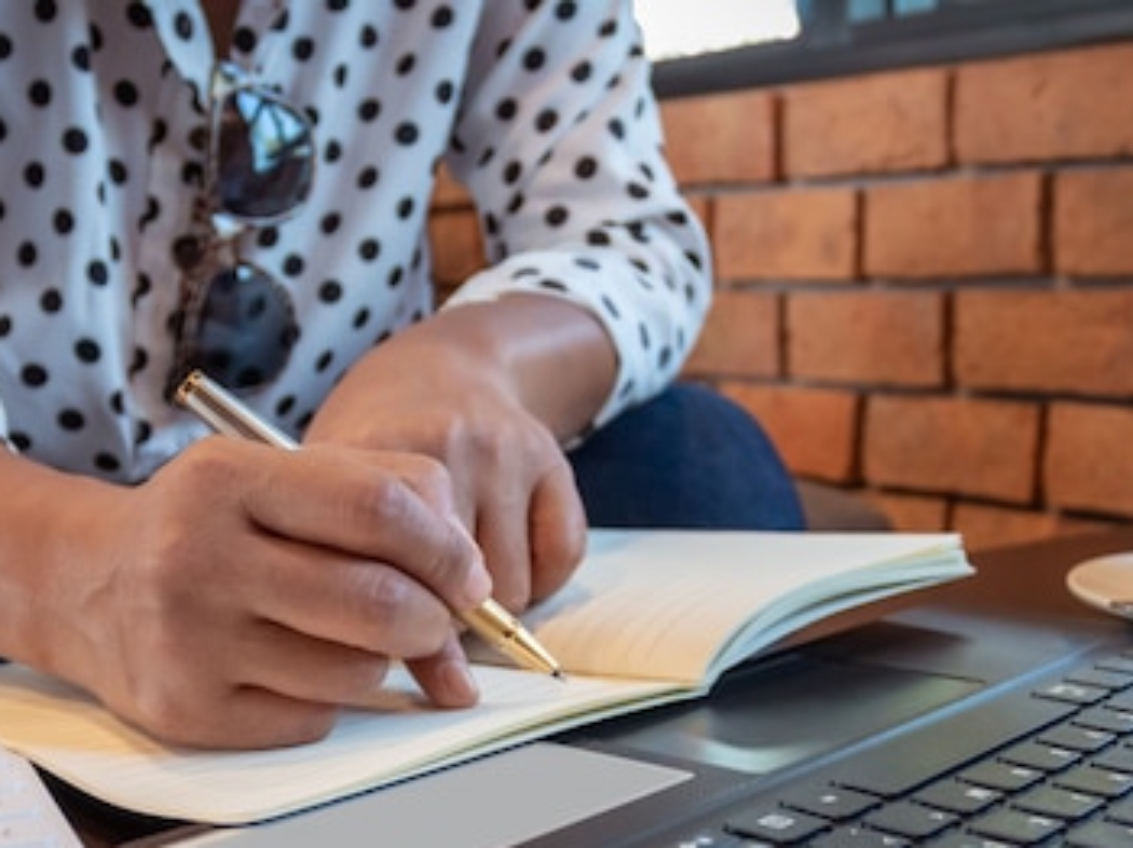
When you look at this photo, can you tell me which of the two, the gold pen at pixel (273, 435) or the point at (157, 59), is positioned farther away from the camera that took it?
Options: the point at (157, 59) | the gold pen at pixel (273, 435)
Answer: the point at (157, 59)
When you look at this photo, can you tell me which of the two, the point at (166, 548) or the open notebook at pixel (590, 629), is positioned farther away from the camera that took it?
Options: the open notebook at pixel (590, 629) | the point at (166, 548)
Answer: the open notebook at pixel (590, 629)
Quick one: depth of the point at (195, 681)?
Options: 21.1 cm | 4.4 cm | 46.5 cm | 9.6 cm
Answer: 46.5 cm
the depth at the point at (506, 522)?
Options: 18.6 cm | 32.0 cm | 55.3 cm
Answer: 55.3 cm
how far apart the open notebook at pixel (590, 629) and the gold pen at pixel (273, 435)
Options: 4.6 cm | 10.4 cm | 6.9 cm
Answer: 10.4 cm
